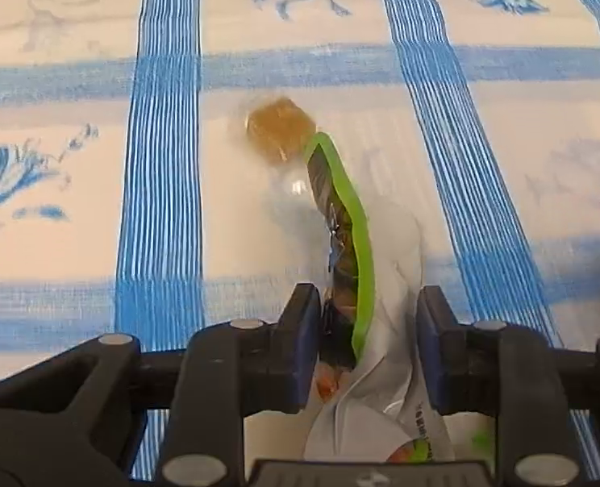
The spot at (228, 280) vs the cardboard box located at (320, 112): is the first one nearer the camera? can't see any cardboard box
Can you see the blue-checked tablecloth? yes
